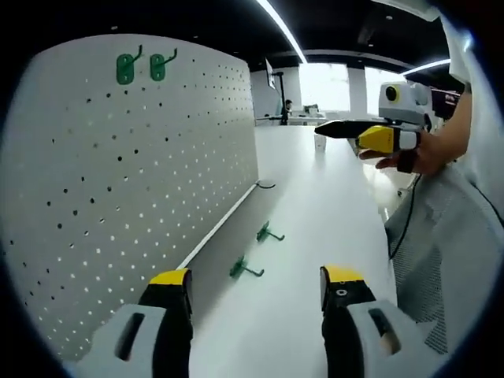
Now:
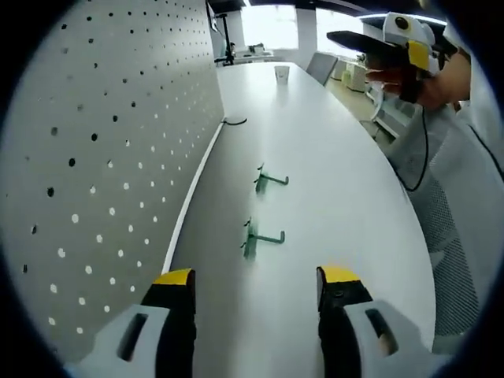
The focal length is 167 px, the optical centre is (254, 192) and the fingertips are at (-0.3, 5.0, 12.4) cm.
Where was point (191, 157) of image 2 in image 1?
[214, 213]
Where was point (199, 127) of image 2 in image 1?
[231, 186]
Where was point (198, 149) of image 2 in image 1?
[223, 206]
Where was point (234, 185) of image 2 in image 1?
[242, 234]
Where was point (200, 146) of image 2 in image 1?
[226, 203]
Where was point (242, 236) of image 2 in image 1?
[235, 265]
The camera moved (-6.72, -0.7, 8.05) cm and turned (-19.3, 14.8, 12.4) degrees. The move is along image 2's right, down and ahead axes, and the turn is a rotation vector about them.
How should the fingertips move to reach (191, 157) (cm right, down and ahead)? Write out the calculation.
In image 1: (214, 213)
Lens distortion: too large to triangulate
Depth ≈ 23.3 cm
Right of the camera ≈ -9.4 cm
Down from the camera ≈ -5.2 cm
From the fingertips = (right, down, depth) - fingertips = (-9.4, -5.2, 23.3) - (-0.3, 5.0, 12.4) = (-9.1, -10.2, 10.9) cm
Would closing now pinch that exact spot? no
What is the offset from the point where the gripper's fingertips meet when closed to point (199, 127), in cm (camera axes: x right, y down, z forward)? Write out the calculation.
In image 1: (231, 186)
Lens distortion: too large to triangulate
Depth ≈ 25.2 cm
Right of the camera ≈ -9.1 cm
Down from the camera ≈ -10.6 cm
From the fingertips = (right, down, depth) - fingertips = (-9.1, -10.6, 25.2) - (-0.3, 5.0, 12.4) = (-8.8, -15.6, 12.8) cm
Would closing now pinch that exact spot? no
